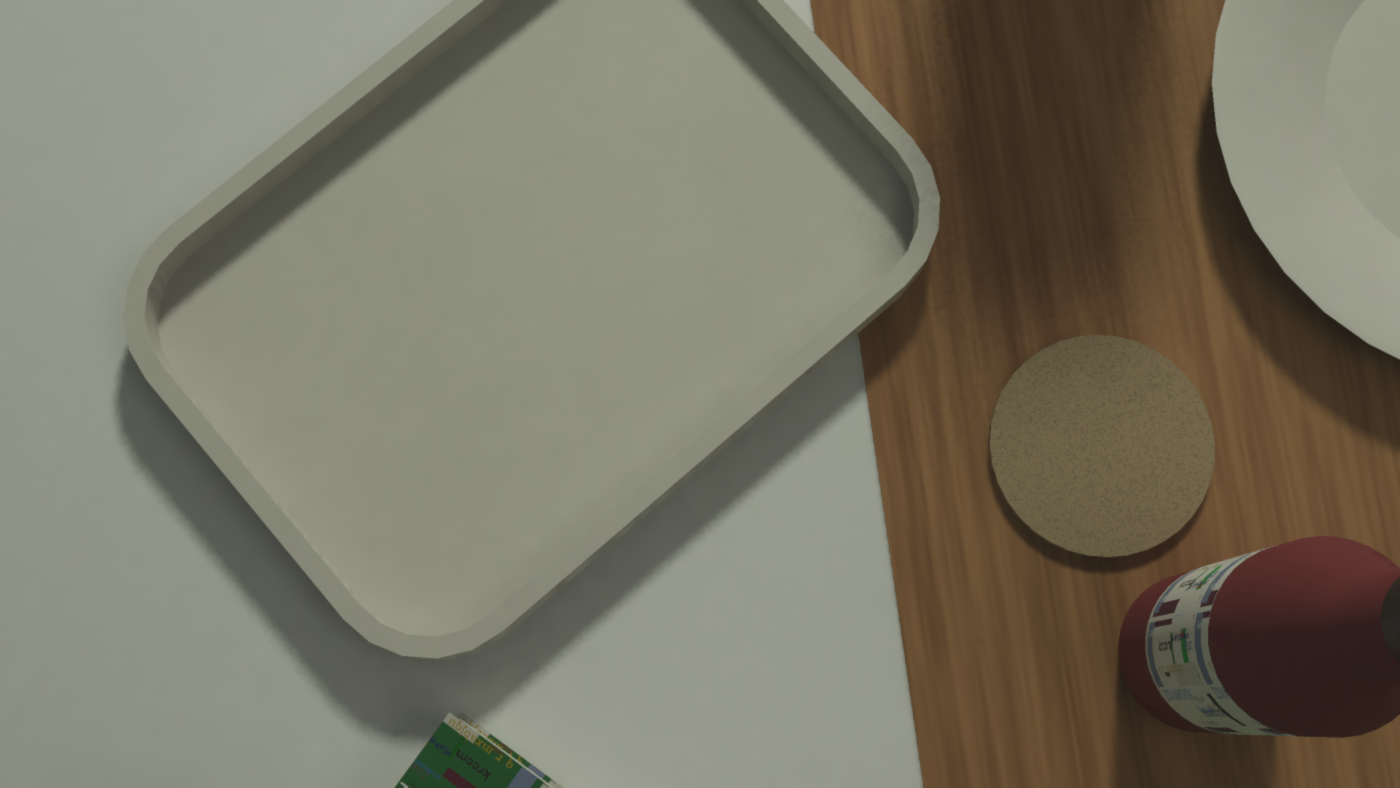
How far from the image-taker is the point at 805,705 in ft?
2.108

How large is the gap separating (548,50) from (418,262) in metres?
0.101

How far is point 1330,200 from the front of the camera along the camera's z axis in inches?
26.39

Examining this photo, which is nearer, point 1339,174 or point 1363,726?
point 1363,726

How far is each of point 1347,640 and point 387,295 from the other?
0.378 metres

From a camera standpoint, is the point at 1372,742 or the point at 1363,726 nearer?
the point at 1363,726

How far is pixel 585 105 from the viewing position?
0.682 metres

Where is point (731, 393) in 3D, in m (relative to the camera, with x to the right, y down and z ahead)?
(0.012, 0.000, 0.661)

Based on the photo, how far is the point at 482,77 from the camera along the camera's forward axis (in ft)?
2.245

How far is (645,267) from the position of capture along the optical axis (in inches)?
26.37

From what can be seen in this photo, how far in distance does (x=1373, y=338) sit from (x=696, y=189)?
266mm

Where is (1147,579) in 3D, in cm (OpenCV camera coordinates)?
(17.1, 7.1, 65.1)

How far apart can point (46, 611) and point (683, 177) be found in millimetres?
297

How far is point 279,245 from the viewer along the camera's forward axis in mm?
671

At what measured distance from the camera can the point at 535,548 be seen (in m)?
0.649

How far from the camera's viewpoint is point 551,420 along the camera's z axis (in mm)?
658

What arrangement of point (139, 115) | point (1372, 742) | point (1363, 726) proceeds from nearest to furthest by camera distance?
point (1363, 726) < point (1372, 742) < point (139, 115)
